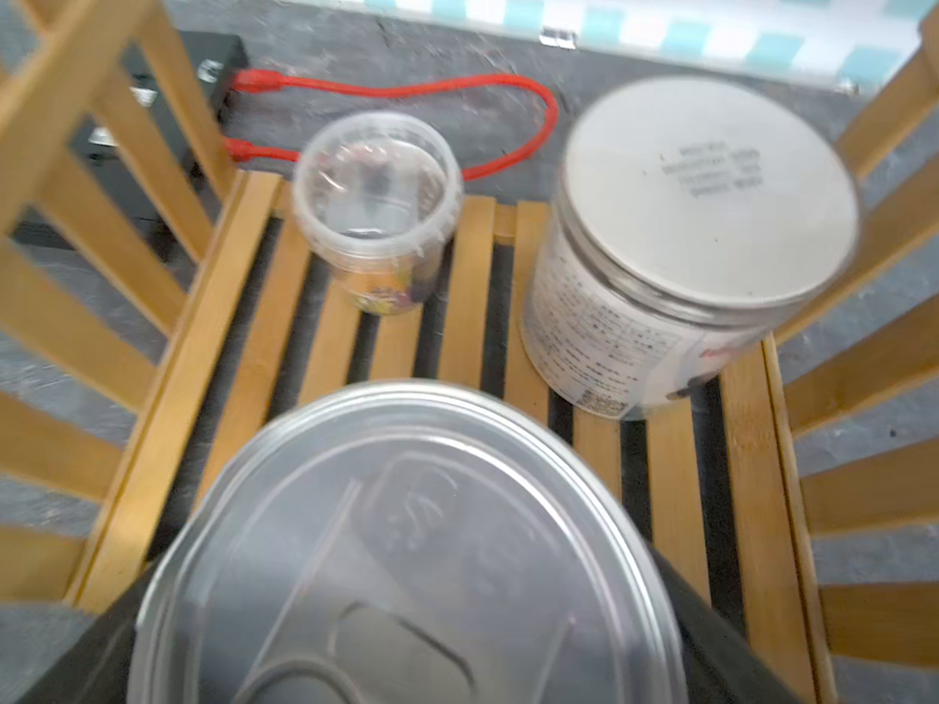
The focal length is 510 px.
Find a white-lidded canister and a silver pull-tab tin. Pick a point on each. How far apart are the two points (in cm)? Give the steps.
White-lidded canister: at (700, 225), depth ~ 15.2 cm
Silver pull-tab tin: at (408, 565), depth ~ 7.8 cm
Offset in the image plane ~ 10.6 cm
Depth offset = 15.2 - 7.8 = 7.4 cm
Straight-line distance = sqrt(offset in the image plane**2 + depth offset**2) = sqrt(10.6**2 + 7.4**2) = 12.9 cm
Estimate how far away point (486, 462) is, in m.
0.082
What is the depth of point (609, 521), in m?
0.078
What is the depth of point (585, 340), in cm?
18.6
